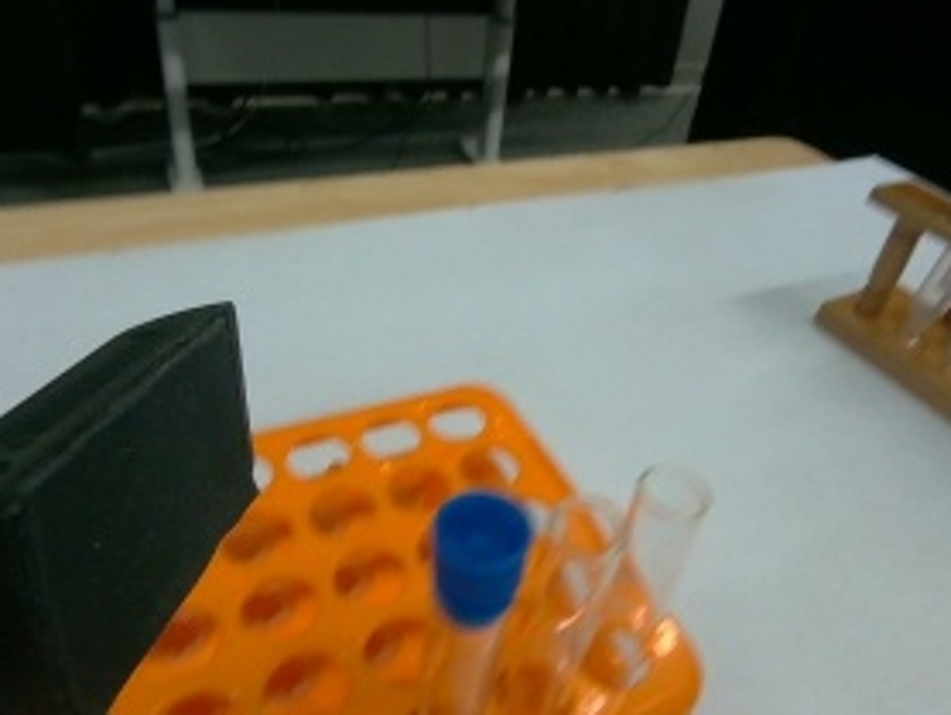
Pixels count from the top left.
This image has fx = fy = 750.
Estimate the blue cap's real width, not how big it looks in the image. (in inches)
0.6 inches
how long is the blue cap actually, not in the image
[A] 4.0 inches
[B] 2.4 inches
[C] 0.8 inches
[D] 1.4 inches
C
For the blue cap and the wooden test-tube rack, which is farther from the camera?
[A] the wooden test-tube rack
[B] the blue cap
A
